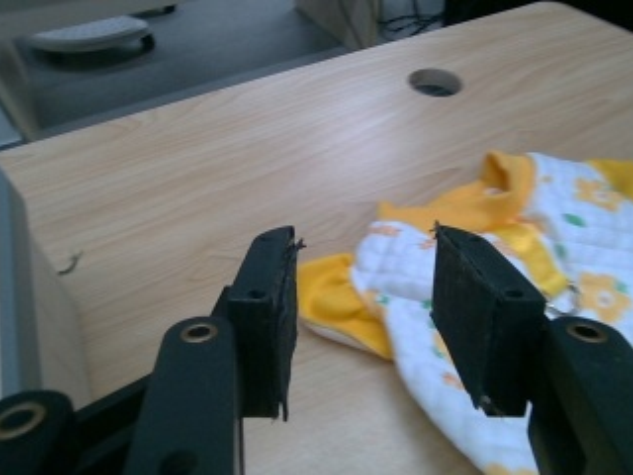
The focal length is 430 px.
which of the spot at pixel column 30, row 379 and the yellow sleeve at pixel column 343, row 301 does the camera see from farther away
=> The yellow sleeve at pixel column 343, row 301.
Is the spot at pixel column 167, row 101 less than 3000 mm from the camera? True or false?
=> True.
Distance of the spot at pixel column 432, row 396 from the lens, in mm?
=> 183 mm.
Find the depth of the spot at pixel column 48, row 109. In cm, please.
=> 128.0 cm.
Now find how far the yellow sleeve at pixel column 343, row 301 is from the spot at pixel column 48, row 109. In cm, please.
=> 139.8 cm.
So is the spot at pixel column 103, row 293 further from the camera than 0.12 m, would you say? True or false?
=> True.
